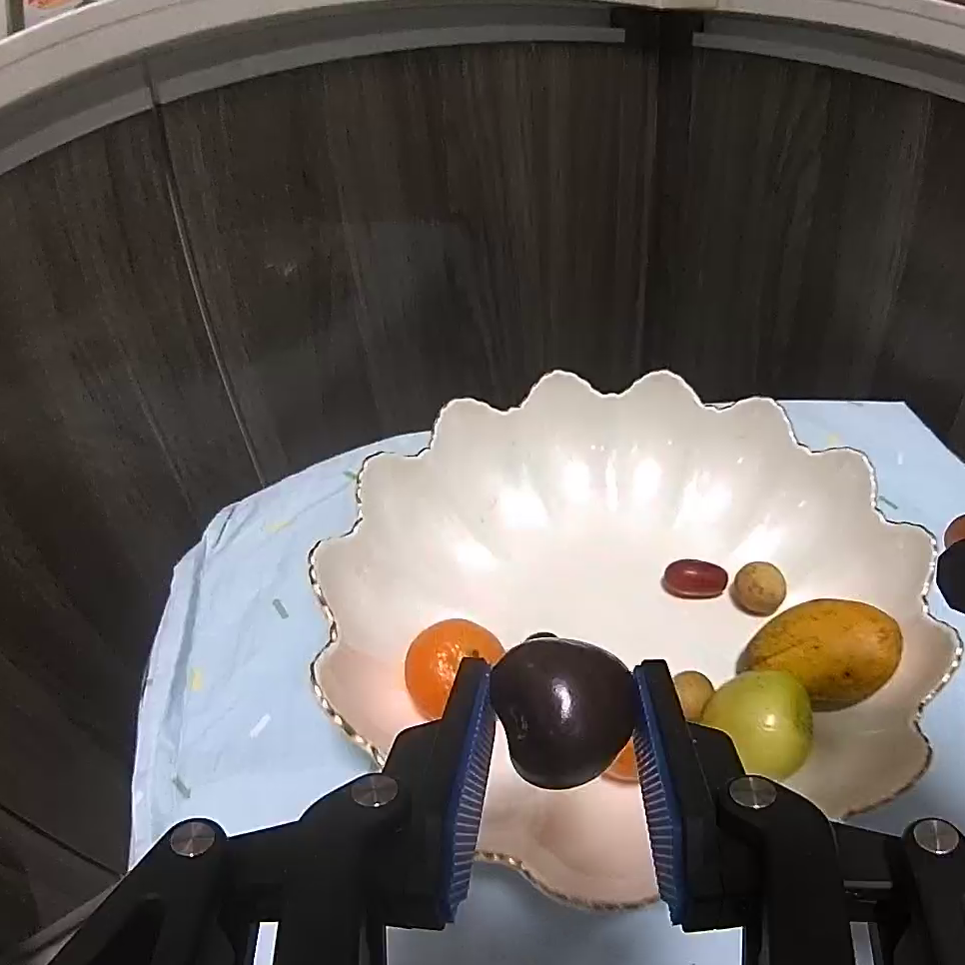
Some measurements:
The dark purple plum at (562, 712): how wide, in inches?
It's about 1.0 inches across.
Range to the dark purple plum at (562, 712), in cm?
The dark purple plum at (562, 712) sits about 10.2 centimetres away.
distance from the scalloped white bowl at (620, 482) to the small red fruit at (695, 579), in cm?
Around 7.7 centimetres, point to point.
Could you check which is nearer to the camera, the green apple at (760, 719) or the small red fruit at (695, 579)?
The green apple is nearer the lens.
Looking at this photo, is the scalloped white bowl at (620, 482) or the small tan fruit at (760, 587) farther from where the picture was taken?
The scalloped white bowl is the farther one.
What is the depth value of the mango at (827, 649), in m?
Approximately 0.238 metres.
